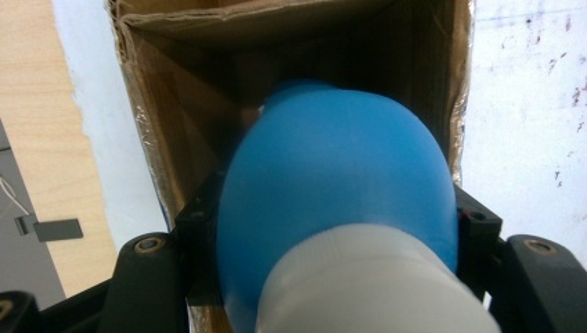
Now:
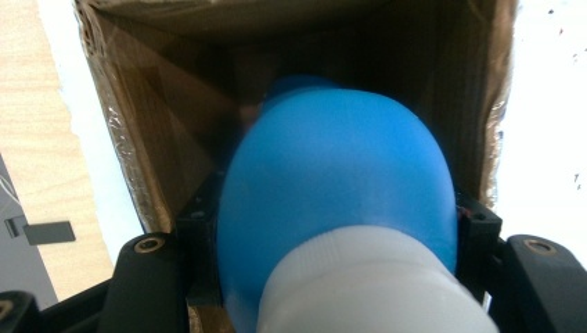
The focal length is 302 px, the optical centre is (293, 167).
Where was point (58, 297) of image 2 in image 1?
[65, 293]
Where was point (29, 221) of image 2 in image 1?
[39, 218]
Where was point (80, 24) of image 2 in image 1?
[116, 38]
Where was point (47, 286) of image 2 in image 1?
[55, 282]
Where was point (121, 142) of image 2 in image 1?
[146, 134]
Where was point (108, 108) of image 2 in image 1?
[137, 107]
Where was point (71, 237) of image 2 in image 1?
[79, 234]
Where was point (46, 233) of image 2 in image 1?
[55, 230]
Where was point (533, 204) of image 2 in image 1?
[517, 200]
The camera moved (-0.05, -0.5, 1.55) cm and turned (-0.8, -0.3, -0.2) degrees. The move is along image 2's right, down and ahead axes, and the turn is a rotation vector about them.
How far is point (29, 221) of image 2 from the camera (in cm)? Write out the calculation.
Same point in image 1: (39, 218)
Lens distortion: small
Corrected for the turn = (39, 218) rotated by (0.8, 0.3, 0.2) degrees = (42, 213)
Parallax in x = 42 − 29 = 13 px
Pixels from centre = 42 − 293 = -251 px
Depth = (focal length × move right − pixels from centre × move ahead) / parallax = (302 × (-0.05) − (-251) × 1.55) / 13 = (-15.1 − (-389.05)) / 13 = 373.95 / 13 = 28.8 cm
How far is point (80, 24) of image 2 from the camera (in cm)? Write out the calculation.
Same point in image 1: (116, 38)
Lens distortion: small
Corrected for the turn = (116, 38) rotated by (0.8, 0.3, 0.2) degrees = (118, 33)
Parallax in x = 118 − 80 = 38 px
Pixels from centre = 118 − 293 = -175 px
Depth = (focal length × move right − pixels from centre × move ahead) / parallax = (302 × (-0.05) − (-175) × 1.55) / 38 = (-15.1 − (-271.25)) / 38 = 256.15 / 38 = 6.7 cm
